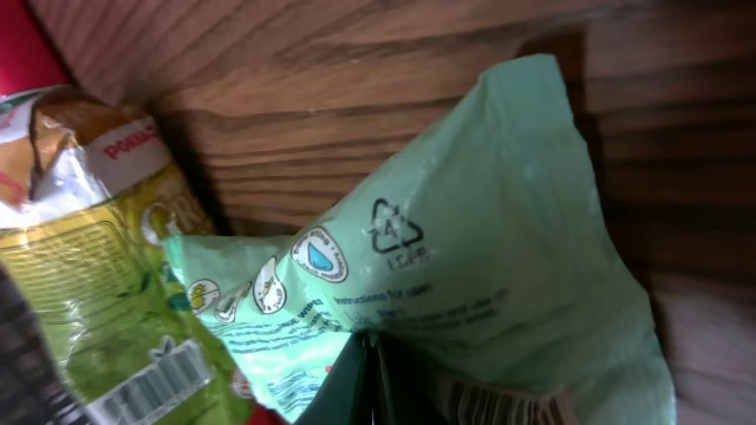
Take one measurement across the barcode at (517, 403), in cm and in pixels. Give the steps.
Actual size ≈ 2.2 cm
Opposite edges: (448, 403), (561, 403)
Apparent size = 561 − 448 = 113 px
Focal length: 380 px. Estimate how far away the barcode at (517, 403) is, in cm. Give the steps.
Depth = focal length × actual size / apparent size = 380 × 2.2 / 113 = 7.4 cm
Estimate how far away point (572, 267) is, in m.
0.070
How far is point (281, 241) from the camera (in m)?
0.116
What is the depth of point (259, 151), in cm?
11.5
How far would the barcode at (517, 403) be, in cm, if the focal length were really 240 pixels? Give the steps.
Depth = focal length × actual size / apparent size = 240 × 2.2 / 113 = 4.7 cm
